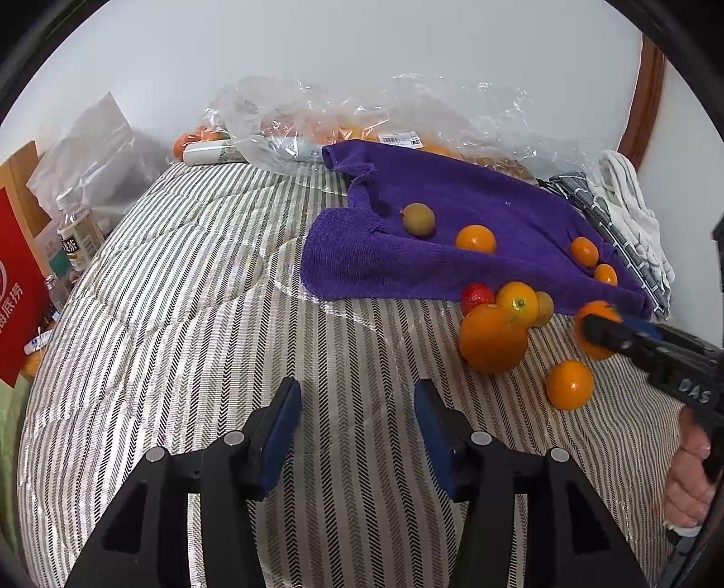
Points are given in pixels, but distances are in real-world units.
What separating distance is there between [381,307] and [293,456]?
0.10 m

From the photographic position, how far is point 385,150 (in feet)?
0.89

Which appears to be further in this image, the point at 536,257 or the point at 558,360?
the point at 536,257

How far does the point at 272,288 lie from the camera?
0.16m

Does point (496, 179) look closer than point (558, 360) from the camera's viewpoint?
No

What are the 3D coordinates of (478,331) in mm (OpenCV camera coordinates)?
(61, 9, 132)

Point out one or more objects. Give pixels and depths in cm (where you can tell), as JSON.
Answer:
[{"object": "red bag", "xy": [17, 289]}, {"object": "striped bed cover", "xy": [180, 316], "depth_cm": 14.0}, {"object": "bottle", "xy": [76, 235]}]

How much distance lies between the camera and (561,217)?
11.87 inches

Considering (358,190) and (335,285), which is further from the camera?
(358,190)

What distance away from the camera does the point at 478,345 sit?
0.431 ft

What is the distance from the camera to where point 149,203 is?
214mm

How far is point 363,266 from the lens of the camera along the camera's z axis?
0.15 m

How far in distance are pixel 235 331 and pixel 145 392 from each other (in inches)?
2.38

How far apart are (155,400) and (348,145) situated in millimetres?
282

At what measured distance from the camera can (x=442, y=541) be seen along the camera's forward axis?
8.3cm

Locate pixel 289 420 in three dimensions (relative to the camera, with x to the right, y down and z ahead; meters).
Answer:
(-0.025, 0.039, 0.095)

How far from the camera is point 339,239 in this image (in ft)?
0.47

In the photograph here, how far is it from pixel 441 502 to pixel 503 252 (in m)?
0.21
